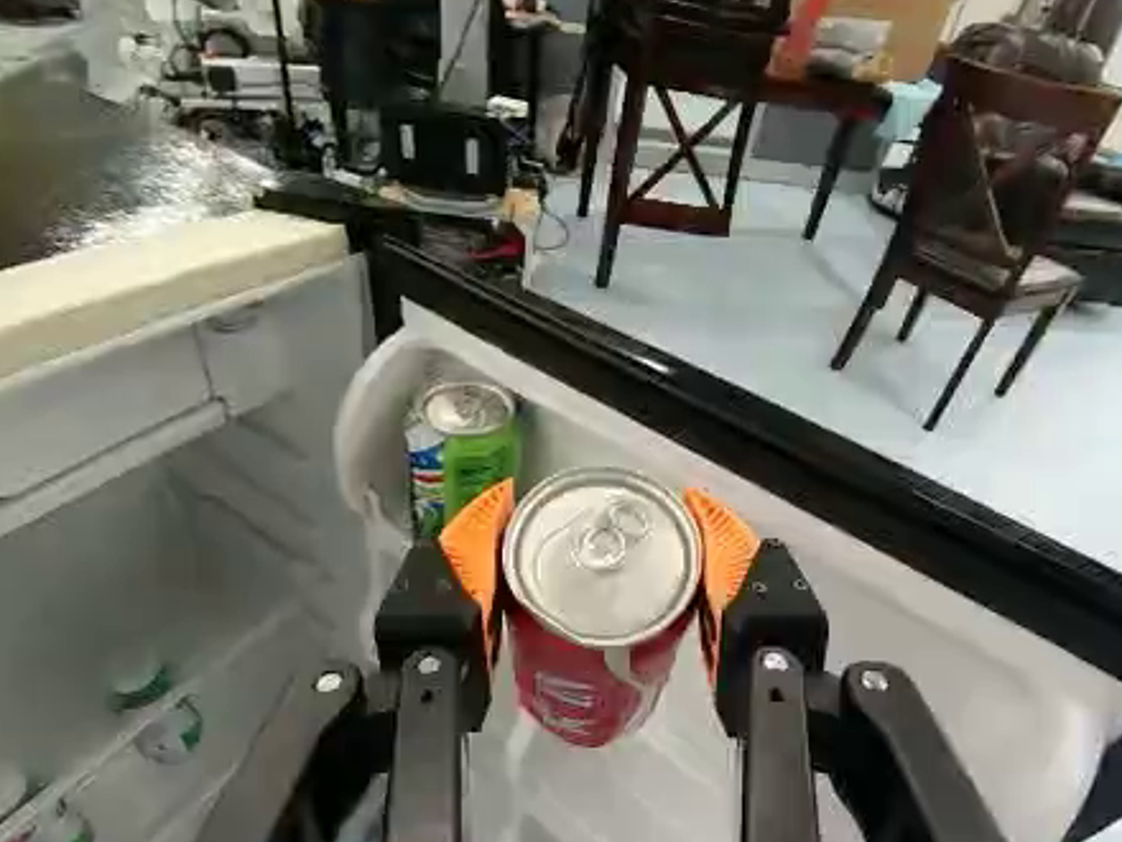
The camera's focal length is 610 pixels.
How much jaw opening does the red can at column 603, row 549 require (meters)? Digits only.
0.044
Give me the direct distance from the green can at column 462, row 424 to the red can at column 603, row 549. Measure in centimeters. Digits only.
18.5
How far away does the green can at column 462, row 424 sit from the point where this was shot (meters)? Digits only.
0.328
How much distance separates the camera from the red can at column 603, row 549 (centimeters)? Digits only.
16.3
